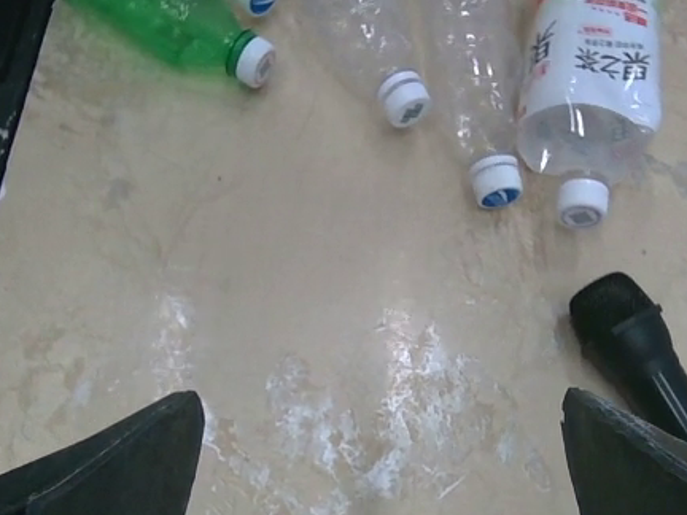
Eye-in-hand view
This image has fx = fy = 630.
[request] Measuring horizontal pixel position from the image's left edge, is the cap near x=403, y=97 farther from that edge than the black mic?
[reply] no
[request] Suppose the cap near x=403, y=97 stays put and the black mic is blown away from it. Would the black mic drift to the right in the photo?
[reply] yes
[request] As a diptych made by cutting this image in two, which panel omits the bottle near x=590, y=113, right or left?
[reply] left
